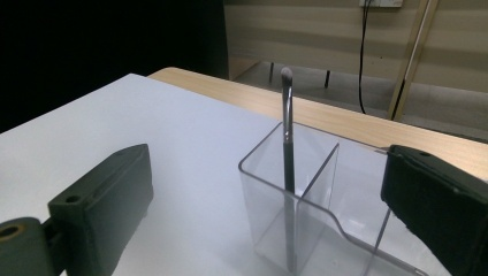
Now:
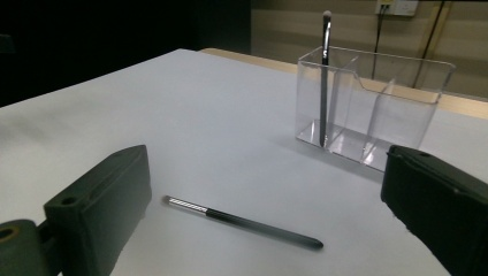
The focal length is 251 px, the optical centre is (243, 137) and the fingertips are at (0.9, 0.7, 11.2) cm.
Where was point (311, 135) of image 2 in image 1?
[274, 255]
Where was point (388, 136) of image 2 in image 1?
out of view
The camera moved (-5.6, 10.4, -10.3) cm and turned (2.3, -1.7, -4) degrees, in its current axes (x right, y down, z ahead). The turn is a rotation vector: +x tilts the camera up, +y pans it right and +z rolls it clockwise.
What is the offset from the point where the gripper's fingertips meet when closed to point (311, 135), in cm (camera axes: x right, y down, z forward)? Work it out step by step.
In image 1: (274, 255)
Lens distortion: small
Without the rotation = (274, 255) rotated by (-2.3, 1.7, 4) degrees = (273, 270)
Parallax in y = 270 − 135 = 135 px
Pixels from centre = 270 − 137 = 133 px
Depth = (focal length × move down − pixels from centre × move ahead) ÷ parallax = (251 × 10.4 − 133 × (-10.3)) ÷ 135 = (2610.4 − (-1369.9)) ÷ 135 = 3980.3 ÷ 135 = 29.5 cm
Right of the camera = (x − centre x) × depth ÷ focal length = (311 − 243) × 29.5 ÷ 251 = 8.0 cm
Down from the camera = (y − centre y) × depth ÷ focal length = (135 − 137) × 29.5 ÷ 251 = -0.2 cm
Offset = (right, down, depth) − fingertips = (8.0, -0.2, 29.5) − (0.9, 0.7, 11.2) = (7.1, -0.9, 18.3) cm
Would the fingertips close on that exact spot? no
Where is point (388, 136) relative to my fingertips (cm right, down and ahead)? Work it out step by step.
In image 1: out of view, so can't triangulate
Depth by eye ≈ 23.1 cm
Right of the camera = (x − centre x) × depth ÷ focal length = (388 − 243) × 23.1 ÷ 251 = 13.3 cm
Down from the camera = (y − centre y) × depth ÷ focal length = (136 − 137) × 23.1 ÷ 251 = -0.1 cm
Offset = (right, down, depth) − fingertips = (13.3, -0.1, 23.1) − (0.9, 0.7, 11.2) = (12.4, -0.8, 11.9) cm
Would the fingertips close on that exact spot? no
